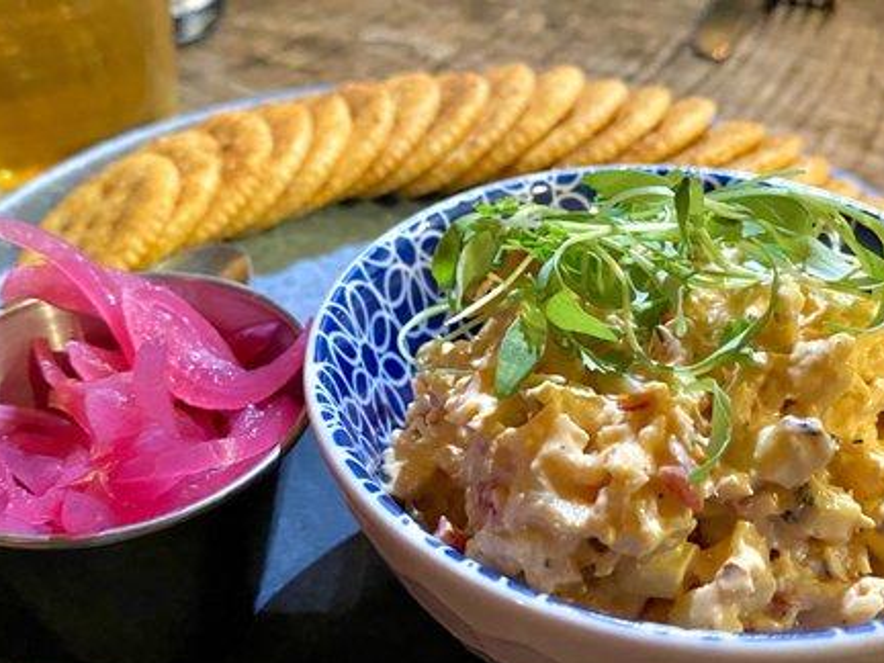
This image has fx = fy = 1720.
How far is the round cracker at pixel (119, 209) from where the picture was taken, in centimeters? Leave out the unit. 44.5
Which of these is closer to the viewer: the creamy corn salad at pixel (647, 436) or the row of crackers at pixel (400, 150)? creamy corn salad
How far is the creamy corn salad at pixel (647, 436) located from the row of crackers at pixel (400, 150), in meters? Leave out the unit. 0.184
